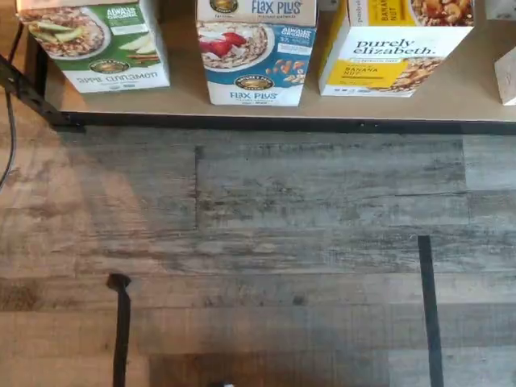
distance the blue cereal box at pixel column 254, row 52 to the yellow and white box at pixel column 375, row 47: 13.5cm
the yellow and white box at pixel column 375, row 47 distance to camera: 54.5cm
